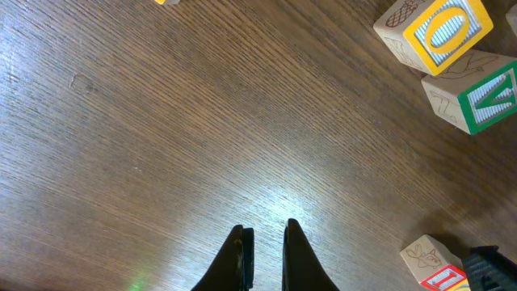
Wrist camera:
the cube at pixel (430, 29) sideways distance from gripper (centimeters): 8 to the right
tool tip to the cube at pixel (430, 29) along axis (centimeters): 5
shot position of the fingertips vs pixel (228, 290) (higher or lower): higher
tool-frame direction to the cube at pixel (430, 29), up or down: up
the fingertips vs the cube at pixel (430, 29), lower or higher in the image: lower
